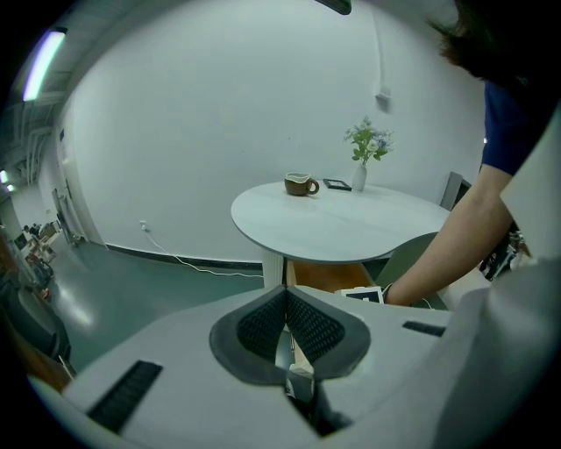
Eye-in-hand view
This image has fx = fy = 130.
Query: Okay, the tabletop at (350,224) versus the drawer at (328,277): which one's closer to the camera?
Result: the tabletop
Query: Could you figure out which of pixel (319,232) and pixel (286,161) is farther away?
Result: pixel (286,161)
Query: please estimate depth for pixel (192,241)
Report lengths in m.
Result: 0.917 metres
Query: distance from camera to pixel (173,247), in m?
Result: 0.950 metres
